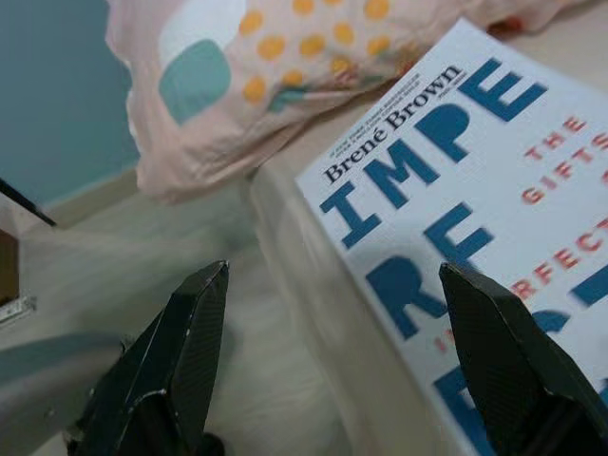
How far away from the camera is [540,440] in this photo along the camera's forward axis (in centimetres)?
6.7

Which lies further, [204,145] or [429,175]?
[204,145]

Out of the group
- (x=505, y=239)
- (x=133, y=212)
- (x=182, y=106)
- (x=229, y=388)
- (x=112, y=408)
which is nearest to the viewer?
(x=112, y=408)

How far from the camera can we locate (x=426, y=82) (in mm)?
234

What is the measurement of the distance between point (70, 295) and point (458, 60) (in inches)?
33.26

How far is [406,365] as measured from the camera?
16.0 centimetres

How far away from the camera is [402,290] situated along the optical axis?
0.176 meters

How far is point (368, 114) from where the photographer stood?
9.76 inches

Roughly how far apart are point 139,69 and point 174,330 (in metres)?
0.249

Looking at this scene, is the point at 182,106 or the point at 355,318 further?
the point at 182,106

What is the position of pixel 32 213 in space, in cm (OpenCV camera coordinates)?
(-59.6, -2.9, 84.9)

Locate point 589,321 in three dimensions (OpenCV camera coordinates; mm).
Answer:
(103, 35, 141)

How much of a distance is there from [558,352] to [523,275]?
0.314ft

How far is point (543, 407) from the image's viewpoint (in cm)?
6.5

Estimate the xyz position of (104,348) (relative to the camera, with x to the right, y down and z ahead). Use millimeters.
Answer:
(-171, 104, 332)

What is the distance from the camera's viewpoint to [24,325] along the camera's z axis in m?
0.787

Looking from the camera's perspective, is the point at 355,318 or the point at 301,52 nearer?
the point at 355,318

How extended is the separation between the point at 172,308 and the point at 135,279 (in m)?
0.783

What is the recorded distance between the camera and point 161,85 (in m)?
0.248

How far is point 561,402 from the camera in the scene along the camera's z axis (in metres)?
0.063

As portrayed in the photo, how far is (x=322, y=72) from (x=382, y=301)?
0.149 metres

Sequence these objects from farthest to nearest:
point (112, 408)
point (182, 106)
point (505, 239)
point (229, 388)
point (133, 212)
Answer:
point (133, 212) > point (229, 388) > point (182, 106) > point (505, 239) > point (112, 408)

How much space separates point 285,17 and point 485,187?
0.150 meters
